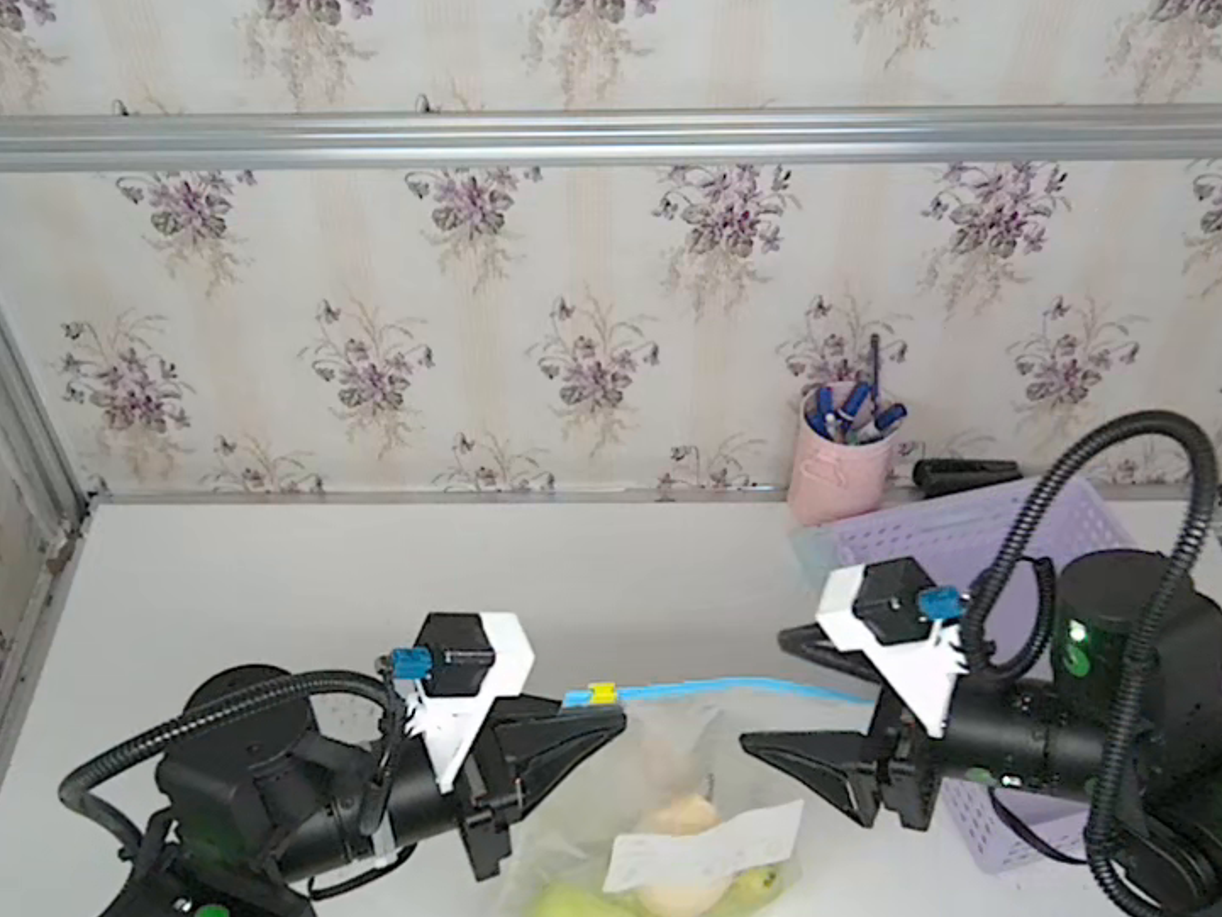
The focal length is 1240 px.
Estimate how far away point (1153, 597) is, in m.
0.54
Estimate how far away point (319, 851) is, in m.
0.60
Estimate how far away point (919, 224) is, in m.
1.06
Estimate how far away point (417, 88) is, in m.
0.96
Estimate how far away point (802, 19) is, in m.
0.93
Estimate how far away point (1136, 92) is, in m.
0.98
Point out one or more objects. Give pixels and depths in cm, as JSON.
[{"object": "black object behind basket", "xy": [933, 477], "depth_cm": 124.9}, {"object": "pink metal pen cup", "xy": [827, 478], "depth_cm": 115.0}]
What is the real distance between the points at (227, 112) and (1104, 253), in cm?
74.0
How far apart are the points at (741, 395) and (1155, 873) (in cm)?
73.5
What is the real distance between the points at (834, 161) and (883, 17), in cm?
12.4
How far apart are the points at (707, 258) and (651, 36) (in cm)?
19.9
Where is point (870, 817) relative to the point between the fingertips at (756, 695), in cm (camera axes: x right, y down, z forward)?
5.1, 5.8, -5.3
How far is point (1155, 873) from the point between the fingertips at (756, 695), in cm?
22.1
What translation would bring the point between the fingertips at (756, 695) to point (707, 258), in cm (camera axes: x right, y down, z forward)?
0.1, -35.6, 40.9
